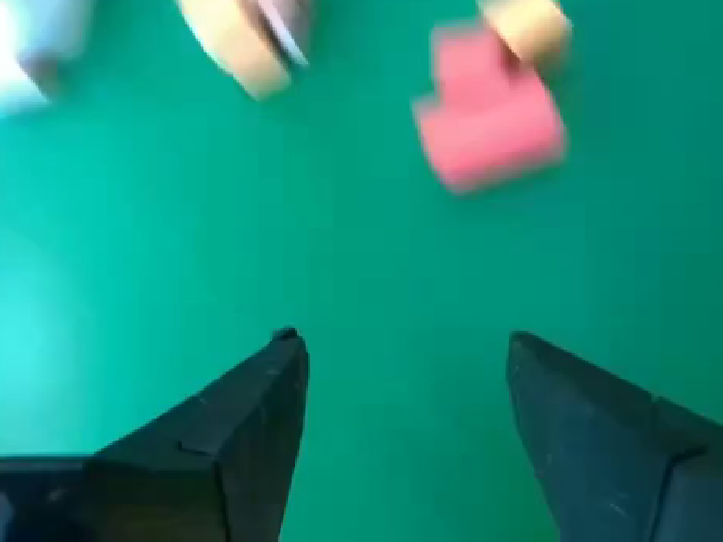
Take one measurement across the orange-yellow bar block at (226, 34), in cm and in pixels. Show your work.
Physical size ~ 4.3 cm
Endpoints: (205, 48), (260, 14)
Apparent size = sqrt((260 - 205)**2 + (48 - 14)**2) = 65 px
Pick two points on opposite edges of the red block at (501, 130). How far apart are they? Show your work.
Physical size ~ 6.9 cm
Endpoints: (426, 151), (558, 115)
Apparent size = sqrt((558 - 426)**2 + (151 - 115)**2) = 137 px
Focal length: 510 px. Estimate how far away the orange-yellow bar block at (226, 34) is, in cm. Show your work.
Distance from the camera = focal length * physical size / apparent size = 510 * 4.3 / 65 = 33.7 cm
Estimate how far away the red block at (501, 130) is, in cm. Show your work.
Distance from the camera = focal length * physical size / apparent size = 510 * 6.9 / 137 = 25.7 cm
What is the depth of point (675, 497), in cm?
5.8
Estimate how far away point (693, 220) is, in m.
0.259
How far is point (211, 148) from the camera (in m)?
0.345
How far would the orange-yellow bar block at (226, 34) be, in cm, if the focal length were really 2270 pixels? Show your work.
Distance from the camera = focal length * physical size / apparent size = 2270 * 4.3 / 65 = 150.2 cm
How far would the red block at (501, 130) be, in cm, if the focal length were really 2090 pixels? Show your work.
Distance from the camera = focal length * physical size / apparent size = 2090 * 6.9 / 137 = 105.3 cm
